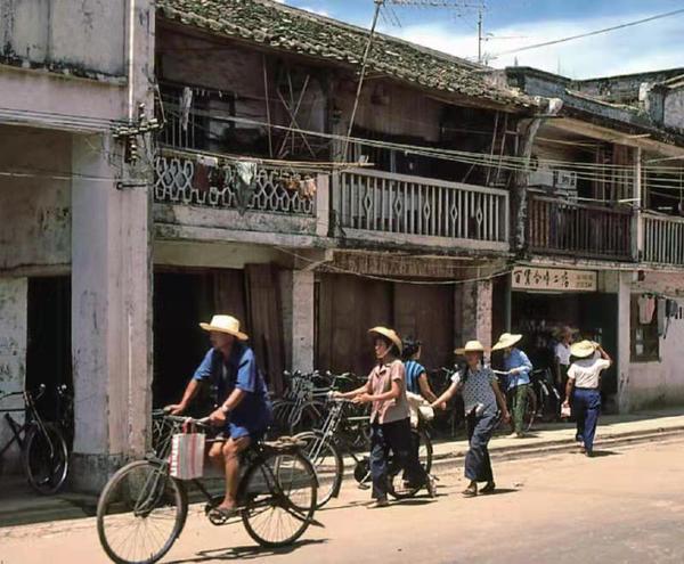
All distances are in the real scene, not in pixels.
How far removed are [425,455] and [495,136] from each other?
7.51 meters

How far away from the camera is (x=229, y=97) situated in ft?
49.9

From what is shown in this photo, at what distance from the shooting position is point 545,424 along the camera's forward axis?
1977 cm

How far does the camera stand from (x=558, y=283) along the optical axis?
21375 mm

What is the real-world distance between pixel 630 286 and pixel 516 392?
6896 millimetres

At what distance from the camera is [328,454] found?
1075 centimetres

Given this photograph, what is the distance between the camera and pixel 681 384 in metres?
24.9

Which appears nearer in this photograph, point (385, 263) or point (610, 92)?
point (385, 263)

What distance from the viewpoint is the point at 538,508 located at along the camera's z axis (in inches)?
425

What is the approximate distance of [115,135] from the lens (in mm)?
11086

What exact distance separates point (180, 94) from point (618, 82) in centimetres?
1640

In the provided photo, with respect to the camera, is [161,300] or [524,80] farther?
[524,80]

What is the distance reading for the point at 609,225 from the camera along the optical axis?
2158 centimetres

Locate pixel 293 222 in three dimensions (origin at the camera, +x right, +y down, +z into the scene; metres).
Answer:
(-0.67, -0.82, 14.59)

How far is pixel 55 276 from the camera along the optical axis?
12602 millimetres

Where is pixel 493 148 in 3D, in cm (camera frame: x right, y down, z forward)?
(263, -233, 1850)

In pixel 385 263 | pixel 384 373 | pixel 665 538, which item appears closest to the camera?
pixel 665 538

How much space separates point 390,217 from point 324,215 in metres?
1.64

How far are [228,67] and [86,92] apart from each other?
450cm

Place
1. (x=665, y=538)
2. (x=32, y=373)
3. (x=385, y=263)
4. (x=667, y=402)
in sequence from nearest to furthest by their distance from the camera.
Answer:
(x=665, y=538)
(x=32, y=373)
(x=385, y=263)
(x=667, y=402)

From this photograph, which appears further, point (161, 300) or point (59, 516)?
point (161, 300)

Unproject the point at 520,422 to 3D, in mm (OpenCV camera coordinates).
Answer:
(2888, 2269, 17172)

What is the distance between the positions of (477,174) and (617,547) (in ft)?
35.8
